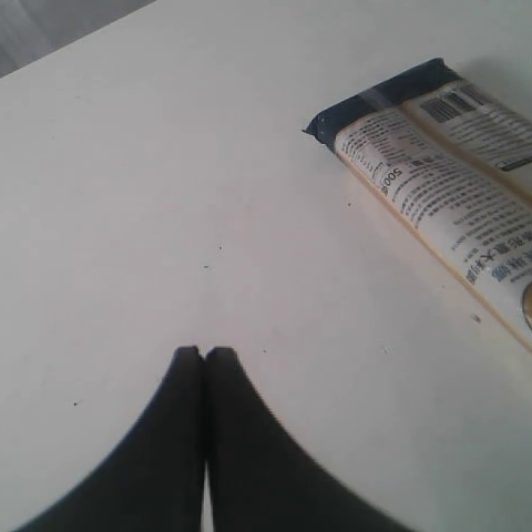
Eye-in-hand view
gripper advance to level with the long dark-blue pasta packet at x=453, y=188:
142 mm.
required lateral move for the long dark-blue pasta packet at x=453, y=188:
Right.
